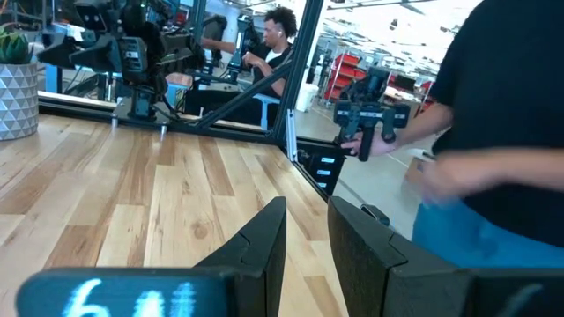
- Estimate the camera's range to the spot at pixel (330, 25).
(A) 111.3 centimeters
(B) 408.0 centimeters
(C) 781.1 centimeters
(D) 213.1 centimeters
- B
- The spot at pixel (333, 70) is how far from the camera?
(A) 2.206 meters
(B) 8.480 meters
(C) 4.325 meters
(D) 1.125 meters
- C
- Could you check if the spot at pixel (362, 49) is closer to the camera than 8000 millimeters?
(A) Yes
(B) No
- A
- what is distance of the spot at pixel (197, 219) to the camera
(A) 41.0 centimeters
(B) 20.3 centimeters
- A
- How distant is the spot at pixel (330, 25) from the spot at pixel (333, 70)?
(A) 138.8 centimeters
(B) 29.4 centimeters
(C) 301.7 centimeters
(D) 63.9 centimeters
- D
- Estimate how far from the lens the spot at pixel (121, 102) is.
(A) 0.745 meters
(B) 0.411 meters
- A
